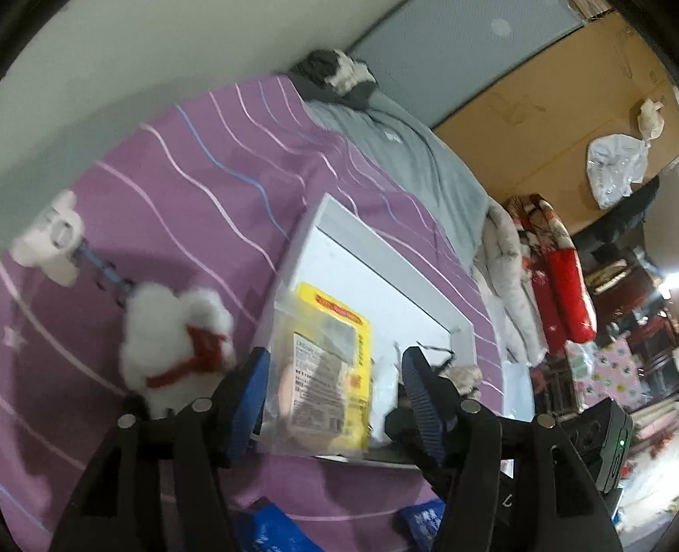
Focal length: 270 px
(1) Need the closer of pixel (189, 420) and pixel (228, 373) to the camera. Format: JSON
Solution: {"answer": "pixel (189, 420)"}
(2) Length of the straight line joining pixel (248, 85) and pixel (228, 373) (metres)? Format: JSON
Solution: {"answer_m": 0.274}
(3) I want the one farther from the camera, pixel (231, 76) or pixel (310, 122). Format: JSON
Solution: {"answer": "pixel (231, 76)"}
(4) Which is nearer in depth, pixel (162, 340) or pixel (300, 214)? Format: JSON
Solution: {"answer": "pixel (162, 340)"}
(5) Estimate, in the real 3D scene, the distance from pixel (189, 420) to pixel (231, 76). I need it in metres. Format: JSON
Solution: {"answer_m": 0.534}
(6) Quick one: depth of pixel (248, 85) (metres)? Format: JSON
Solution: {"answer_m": 0.224}
